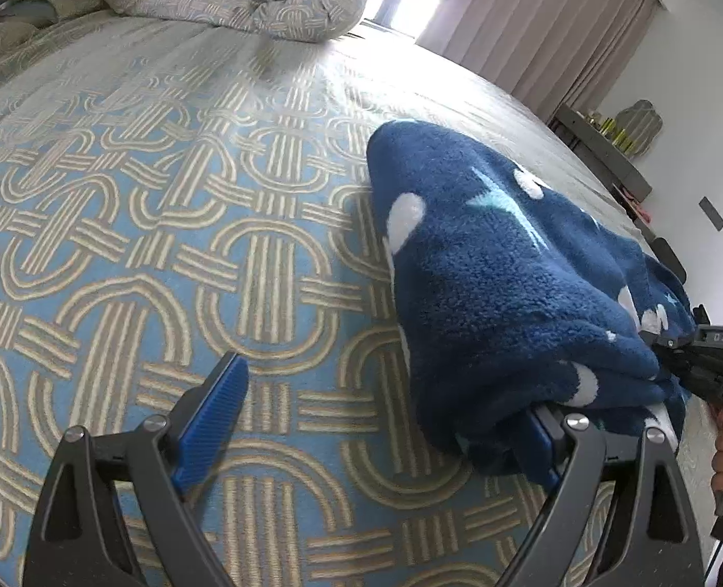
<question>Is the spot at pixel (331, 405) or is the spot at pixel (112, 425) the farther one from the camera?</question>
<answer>Comparing how far the spot at pixel (331, 405) and the spot at pixel (112, 425) are from the camera, the farther is the spot at pixel (331, 405).</answer>
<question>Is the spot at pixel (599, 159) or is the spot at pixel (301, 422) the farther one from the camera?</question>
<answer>Comparing how far the spot at pixel (599, 159) and the spot at pixel (301, 422) are from the camera, the farther is the spot at pixel (599, 159).</answer>
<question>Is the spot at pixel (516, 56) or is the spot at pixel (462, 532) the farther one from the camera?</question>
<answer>Comparing how far the spot at pixel (516, 56) and the spot at pixel (462, 532) are from the camera, the farther is the spot at pixel (516, 56).</answer>
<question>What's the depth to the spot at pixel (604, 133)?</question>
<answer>The camera sees the spot at pixel (604, 133) at a depth of 1630 millimeters.</answer>
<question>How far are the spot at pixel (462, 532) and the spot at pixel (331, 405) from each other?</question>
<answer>In the real scene, the spot at pixel (462, 532) and the spot at pixel (331, 405) are separated by 76 millimeters, point to point.</answer>
